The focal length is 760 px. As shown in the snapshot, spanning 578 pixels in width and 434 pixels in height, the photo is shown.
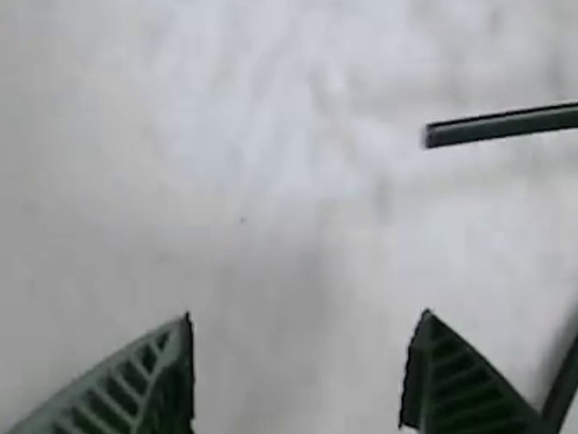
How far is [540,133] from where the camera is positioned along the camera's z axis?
0.494 ft

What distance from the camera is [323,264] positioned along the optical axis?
15.3 cm

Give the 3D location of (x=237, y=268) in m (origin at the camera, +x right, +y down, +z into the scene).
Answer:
(-0.011, 0.011, 0.155)

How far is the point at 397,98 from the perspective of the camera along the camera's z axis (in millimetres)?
155

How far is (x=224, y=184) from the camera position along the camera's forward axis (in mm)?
157

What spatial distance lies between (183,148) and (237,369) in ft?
0.154

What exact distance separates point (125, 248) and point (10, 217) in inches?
1.08

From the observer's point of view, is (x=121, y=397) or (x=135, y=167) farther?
(x=135, y=167)

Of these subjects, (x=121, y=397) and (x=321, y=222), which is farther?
(x=321, y=222)

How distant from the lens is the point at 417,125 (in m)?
0.154

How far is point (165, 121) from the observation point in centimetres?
16.1

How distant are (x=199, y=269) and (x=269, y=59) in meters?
0.047

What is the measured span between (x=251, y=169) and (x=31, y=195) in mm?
49

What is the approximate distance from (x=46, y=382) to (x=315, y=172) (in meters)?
0.071

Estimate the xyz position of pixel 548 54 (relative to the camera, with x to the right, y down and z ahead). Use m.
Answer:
(0.051, -0.032, 0.152)

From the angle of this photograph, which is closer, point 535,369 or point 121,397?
point 121,397

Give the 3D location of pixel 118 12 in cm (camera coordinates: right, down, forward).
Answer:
(-3.8, -4.5, 16.5)

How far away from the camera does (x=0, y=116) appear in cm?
16.6

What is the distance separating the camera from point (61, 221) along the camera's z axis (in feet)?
0.529

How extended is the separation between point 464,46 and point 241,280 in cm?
6.5

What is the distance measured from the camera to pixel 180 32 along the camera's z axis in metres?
0.163
